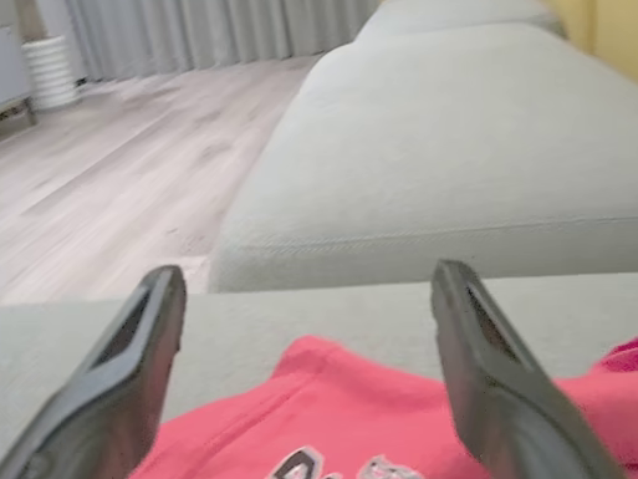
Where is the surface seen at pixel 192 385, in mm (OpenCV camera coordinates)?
(-68, 78, 329)

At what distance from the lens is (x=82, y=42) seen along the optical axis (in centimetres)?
382.0

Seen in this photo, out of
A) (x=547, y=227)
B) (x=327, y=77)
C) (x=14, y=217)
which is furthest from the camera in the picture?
(x=14, y=217)

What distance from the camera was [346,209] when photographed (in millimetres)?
602

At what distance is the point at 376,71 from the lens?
1.068 metres

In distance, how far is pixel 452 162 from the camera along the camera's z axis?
63.3cm

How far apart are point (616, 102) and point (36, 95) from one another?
3.074 m

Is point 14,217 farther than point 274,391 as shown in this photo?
Yes

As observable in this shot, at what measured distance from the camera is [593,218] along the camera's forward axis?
54.6 cm

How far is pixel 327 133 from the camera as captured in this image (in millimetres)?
790

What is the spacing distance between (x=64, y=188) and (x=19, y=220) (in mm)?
237

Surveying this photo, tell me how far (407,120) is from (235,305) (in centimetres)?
44.0

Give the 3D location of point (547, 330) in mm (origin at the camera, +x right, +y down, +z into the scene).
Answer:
(123, 49, 334)

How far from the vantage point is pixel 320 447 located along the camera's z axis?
21.6 centimetres

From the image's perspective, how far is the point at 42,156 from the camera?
7.802 feet

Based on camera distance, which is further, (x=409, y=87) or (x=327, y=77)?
(x=327, y=77)

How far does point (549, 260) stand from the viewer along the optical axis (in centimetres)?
54.7

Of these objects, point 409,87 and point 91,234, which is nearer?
point 409,87

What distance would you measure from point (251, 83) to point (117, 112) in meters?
0.669

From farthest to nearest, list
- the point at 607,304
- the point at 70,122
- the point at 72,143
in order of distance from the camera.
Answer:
the point at 70,122 > the point at 72,143 > the point at 607,304

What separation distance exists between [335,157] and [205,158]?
54.21 inches

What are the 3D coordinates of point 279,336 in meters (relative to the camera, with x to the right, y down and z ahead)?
(-0.024, 0.057, 0.362)

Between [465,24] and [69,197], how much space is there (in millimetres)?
1272
